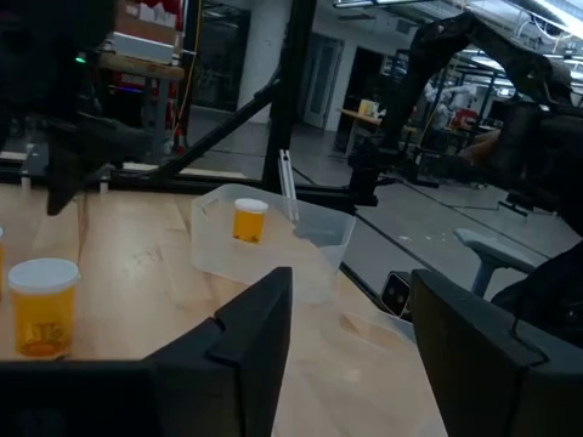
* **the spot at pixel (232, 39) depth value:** 470.5 cm
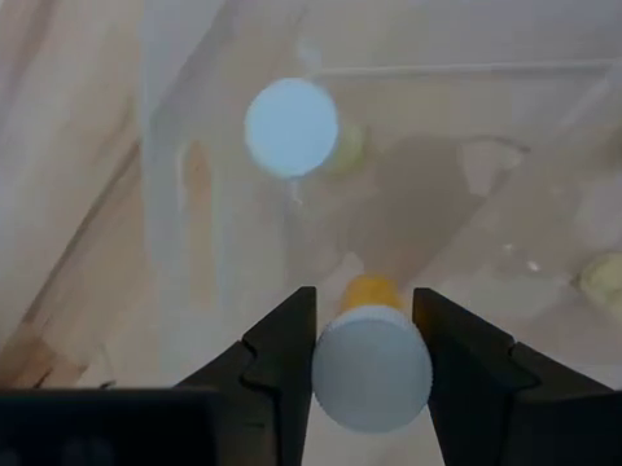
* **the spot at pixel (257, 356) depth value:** 6.8 cm
